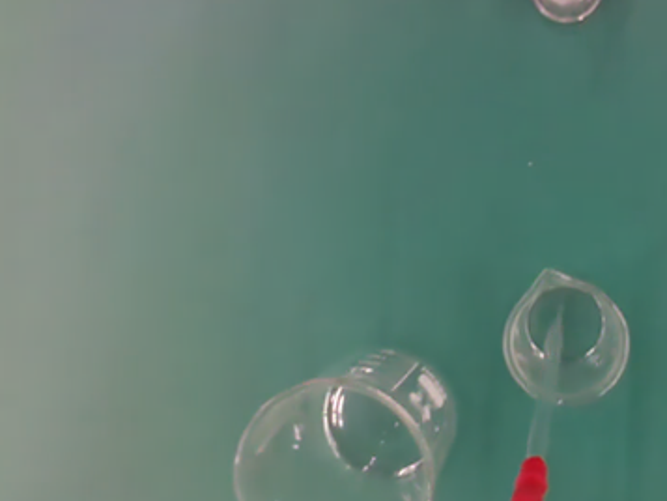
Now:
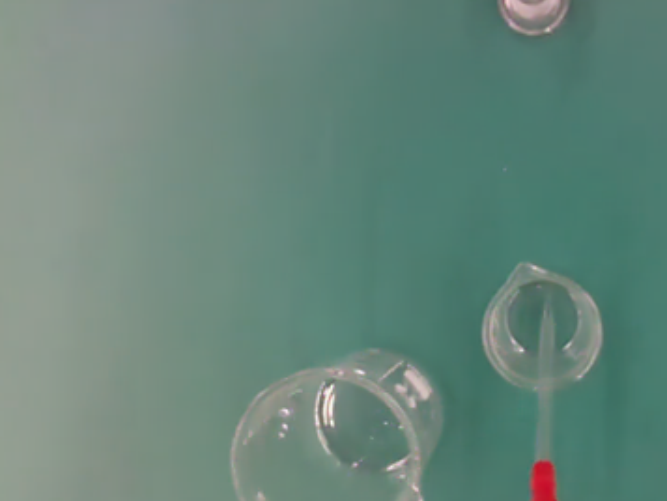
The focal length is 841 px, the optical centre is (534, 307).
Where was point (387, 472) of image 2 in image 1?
[399, 477]
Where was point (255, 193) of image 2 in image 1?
[265, 185]
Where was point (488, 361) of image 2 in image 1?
[508, 370]
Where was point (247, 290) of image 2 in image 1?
[256, 287]
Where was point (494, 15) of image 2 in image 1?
[524, 1]
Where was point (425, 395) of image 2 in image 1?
[439, 402]
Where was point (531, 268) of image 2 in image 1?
[555, 274]
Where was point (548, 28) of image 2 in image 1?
[581, 16]
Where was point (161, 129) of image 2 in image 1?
[167, 115]
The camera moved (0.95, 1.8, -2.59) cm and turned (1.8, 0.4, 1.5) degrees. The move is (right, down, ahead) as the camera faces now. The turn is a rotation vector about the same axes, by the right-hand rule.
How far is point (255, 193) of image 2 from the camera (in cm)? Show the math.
Match in image 1: (265, 185)
Lens distortion: small
Without the rotation = (265, 185) rotated by (-1.8, -0.4, -1.5) degrees = (257, 219)
Parallax in y = 219 - 193 = 26 px
Pixels from centre = 219 - 307 = -88 px
Depth = (focal length * move down - pixels from centre * move ahead) / parallax = (841 * 1.8 - (-88) * (-2.59)) / 26 = (1513.8 - 227.92) / 26 = 1285.88 / 26 = 49.5 cm
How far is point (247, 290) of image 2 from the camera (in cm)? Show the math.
Match in image 1: (256, 287)
Lens distortion: small
Without the rotation = (256, 287) rotated by (-1.8, -0.4, -1.5) degrees = (249, 321)
Parallax in y = 321 - 290 = 31 px
Pixels from centre = 321 - 307 = 14 px
Depth = (focal length * move down - pixels from centre * move ahead) / parallax = (841 * 1.8 - 14 * (-2.59)) / 31 = (1513.8 - (-36.26)) / 31 = 1550.06 / 31 = 50.0 cm
